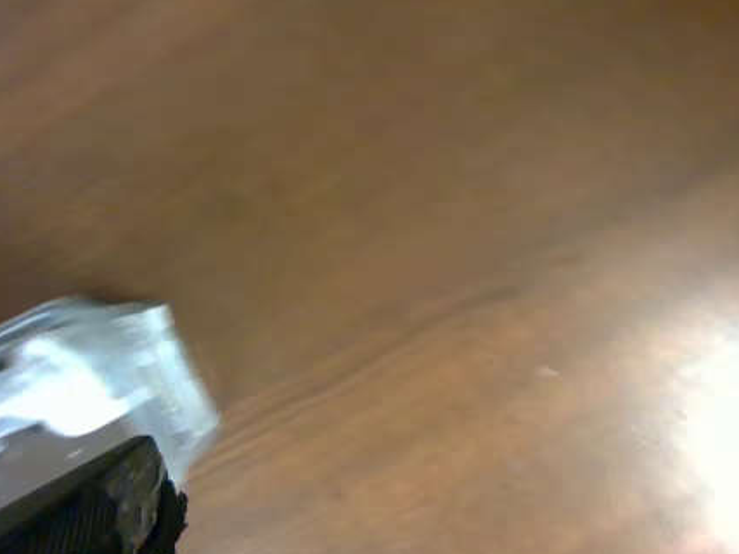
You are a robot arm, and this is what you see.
farther from viewpoint the point at <14, 445> vs the point at <653, 303>	point at <14, 445>
the point at <151, 295> depth (from camera) (inches)	16.6
the point at <556, 478> observed depth (inches)	15.6
Euclidean distance the point at <495, 298> to the point at <653, 303> (inches)	4.4
the point at <495, 298> depth value (inches)	15.4
the point at <177, 203> z-depth (inches)	16.2
distance from camera to the point at <603, 283> (inches)	15.0
